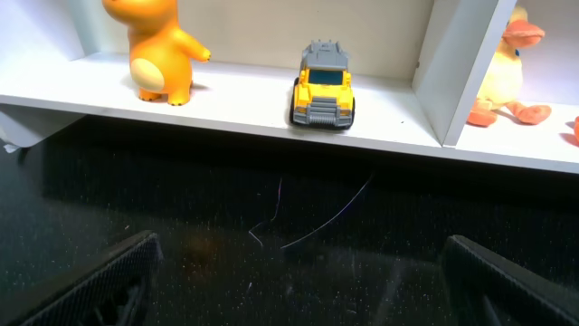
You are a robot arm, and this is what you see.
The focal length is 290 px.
How far off is the truck at pixel (323,86) from whoever took this picture? Answer in millimetres. Return JSON. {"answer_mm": 274}
Judging by depth only, is point (307,274) nearer to the viewer than point (124,255)? Return JSON. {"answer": false}
Is point (484,13) further back in the scene than point (42,132)? Return JSON. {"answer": false}
Which is nearer in depth, point (423,161) or point (471,19)? Return JSON. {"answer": "point (471,19)"}
What's the range from the camera to point (458,221)? Answer in millimetres. Return JSON. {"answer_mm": 332}
what's the real distance the truck at pixel (323,86) to point (423,161)
Answer in millimetres. Return JSON. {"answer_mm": 237}
What's the spatial distance between point (307,274) and point (42,132)? Answer in millimetres. Return JSON. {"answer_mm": 433}
How long would a straight line from point (471,19) to point (458,221) be? Answer in millimetres. Return JSON. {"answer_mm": 210}
